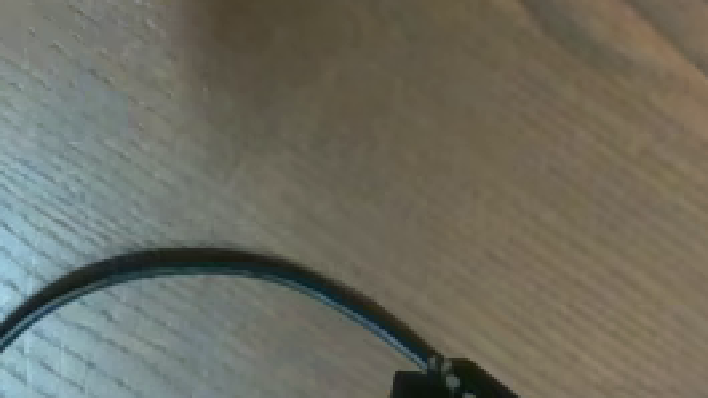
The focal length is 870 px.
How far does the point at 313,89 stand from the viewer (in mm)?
231

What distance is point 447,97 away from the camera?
9.45 inches

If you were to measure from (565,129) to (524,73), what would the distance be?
1.9 centimetres

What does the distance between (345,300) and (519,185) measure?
2.23 inches

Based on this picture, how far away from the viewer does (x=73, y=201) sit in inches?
8.65

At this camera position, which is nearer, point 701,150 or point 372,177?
point 372,177

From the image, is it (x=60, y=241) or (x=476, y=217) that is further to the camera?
(x=476, y=217)

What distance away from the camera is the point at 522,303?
10.07 inches

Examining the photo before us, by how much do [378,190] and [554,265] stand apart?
2.13 inches

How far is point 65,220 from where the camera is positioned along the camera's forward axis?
0.220 m

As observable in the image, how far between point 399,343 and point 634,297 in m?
0.068

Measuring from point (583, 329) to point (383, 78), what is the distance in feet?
0.297

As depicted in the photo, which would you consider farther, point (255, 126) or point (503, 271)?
point (503, 271)

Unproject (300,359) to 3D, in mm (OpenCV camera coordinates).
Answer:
(-16, 43, 243)

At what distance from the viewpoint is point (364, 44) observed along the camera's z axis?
0.760ft

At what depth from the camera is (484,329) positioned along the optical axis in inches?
10.02

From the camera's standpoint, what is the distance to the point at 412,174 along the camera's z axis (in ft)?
0.792

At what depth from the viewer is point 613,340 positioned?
0.265 metres

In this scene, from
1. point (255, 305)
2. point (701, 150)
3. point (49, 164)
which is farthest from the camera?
point (701, 150)

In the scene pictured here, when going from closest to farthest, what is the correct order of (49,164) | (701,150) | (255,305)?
1. (49,164)
2. (255,305)
3. (701,150)

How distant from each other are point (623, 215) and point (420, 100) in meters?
0.066

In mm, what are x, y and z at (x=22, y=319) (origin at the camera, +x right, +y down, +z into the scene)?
(-87, 32, 221)

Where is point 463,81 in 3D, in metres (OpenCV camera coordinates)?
(0.028, -0.032, 0.240)
